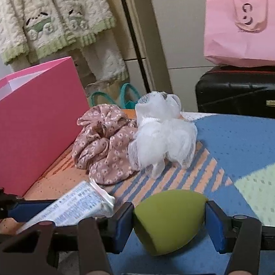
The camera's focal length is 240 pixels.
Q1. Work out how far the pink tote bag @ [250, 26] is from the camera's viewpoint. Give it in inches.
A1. It's about 26.3 inches away.

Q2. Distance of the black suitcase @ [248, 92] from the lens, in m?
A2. Approximately 0.709 metres.

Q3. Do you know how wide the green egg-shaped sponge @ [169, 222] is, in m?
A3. Close to 0.048 metres.

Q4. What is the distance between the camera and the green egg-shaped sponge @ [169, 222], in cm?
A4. It's 13.5 centimetres away.

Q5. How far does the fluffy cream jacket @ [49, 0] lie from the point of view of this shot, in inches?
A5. Close to 30.4 inches.

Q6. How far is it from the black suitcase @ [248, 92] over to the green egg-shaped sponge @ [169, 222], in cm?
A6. Best guess: 66.7 centimetres.

